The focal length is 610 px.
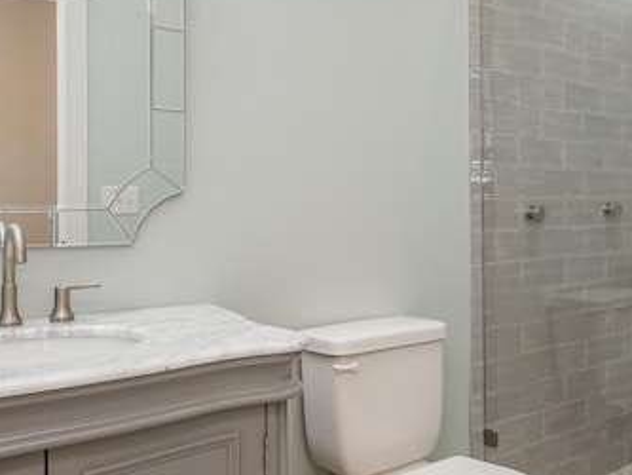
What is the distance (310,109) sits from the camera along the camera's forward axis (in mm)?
1754

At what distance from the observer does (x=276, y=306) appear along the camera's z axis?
1712 mm

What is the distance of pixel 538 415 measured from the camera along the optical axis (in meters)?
2.19

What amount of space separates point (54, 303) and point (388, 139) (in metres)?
1.05

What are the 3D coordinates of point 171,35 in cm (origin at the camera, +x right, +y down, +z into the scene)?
(-35, -50, 153)

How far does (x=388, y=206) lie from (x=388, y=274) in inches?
8.5

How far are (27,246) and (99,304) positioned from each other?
0.20 m

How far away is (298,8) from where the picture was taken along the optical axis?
1.73 m

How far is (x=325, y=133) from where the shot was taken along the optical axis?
1.78 m

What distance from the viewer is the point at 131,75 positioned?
1.49 m

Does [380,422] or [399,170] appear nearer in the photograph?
[380,422]

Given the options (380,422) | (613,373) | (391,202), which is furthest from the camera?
(613,373)

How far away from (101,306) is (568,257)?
1.63 metres

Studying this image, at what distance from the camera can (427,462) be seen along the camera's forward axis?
1820 mm

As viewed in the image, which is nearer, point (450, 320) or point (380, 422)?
point (380, 422)

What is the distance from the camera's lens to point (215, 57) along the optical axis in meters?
1.60

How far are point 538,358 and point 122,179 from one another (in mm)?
1562

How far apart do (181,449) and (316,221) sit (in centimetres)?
86

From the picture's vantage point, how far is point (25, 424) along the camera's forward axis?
921 mm

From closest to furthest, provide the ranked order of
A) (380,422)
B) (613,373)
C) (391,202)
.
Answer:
(380,422), (391,202), (613,373)

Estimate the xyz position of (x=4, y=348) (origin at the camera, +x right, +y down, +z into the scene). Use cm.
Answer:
(-61, 22, 127)

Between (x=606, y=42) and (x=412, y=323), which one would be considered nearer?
(x=412, y=323)

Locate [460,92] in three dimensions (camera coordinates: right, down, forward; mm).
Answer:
(501, -502, 2076)
